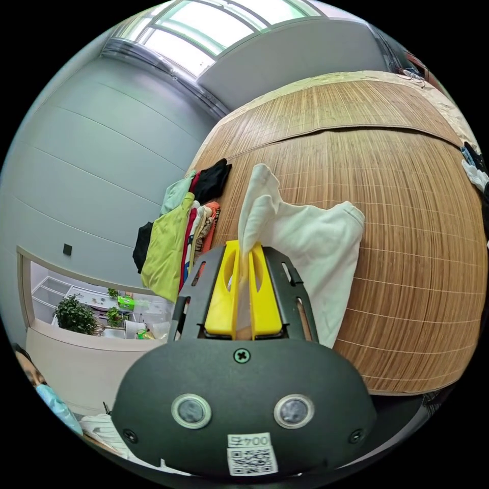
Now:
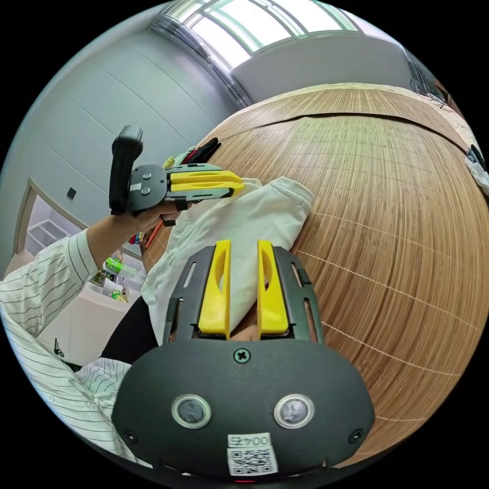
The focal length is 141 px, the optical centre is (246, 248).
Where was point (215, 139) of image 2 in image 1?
[223, 160]
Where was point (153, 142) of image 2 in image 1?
[138, 172]
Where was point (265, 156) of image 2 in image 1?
[314, 186]
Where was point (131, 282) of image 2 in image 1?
[150, 315]
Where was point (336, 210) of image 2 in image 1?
[400, 246]
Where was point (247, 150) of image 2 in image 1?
[282, 175]
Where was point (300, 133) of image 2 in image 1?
[336, 156]
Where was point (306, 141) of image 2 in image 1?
[349, 168]
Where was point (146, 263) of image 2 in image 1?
hidden
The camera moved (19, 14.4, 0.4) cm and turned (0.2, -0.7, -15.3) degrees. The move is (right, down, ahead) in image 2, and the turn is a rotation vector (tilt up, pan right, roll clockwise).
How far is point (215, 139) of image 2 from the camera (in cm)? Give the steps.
In image 1: (223, 160)
Lens distortion: too large to triangulate
Estimated depth: about 64.5 cm
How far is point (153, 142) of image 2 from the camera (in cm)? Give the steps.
In image 1: (138, 172)
Lens distortion: too large to triangulate
Estimated depth: about 121.8 cm
